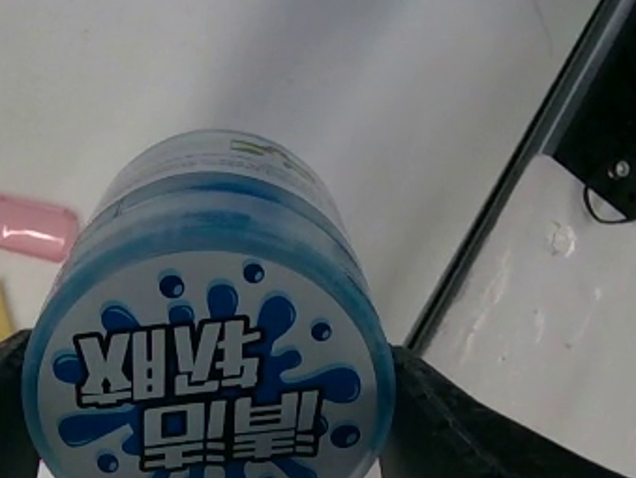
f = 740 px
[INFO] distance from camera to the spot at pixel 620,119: 0.48 m
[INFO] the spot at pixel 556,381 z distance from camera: 0.45 m
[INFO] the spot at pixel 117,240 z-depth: 0.11 m
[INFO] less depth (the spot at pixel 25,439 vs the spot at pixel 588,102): The spot at pixel 25,439
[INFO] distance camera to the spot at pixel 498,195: 0.47 m
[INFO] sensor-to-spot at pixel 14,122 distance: 0.36 m
